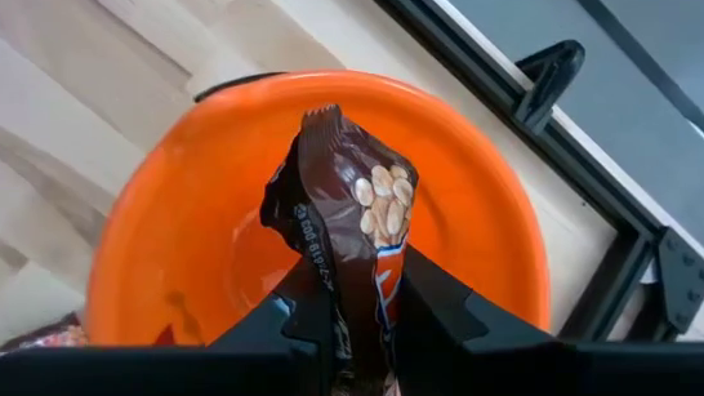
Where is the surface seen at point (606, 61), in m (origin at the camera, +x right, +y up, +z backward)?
(0.864, 0.465, -1.462)

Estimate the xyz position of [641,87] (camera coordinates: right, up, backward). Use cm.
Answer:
(100.2, 38.5, -149.9)

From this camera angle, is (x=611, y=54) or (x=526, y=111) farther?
(x=611, y=54)

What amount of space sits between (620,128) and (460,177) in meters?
1.555

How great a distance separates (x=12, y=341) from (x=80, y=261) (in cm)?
5.3

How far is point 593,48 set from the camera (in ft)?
4.752

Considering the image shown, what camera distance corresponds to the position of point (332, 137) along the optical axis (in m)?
0.086

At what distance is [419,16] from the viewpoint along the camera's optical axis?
29.4cm

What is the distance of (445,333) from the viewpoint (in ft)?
0.211

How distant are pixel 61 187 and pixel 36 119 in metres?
0.043

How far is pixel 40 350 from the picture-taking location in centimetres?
3.4

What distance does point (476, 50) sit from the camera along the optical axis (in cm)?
30.4

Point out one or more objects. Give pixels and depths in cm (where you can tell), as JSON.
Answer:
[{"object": "orange basket", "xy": [176, 257]}, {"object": "wrapper", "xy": [348, 308], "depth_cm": 8.1}, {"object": "dark brown candy bar", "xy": [342, 219], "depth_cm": 8.0}]

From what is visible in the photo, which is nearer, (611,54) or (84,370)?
(84,370)

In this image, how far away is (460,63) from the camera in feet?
0.997

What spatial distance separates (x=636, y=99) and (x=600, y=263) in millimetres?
1441

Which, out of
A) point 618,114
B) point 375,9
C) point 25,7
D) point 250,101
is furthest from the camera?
point 618,114

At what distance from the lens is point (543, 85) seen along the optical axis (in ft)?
1.003
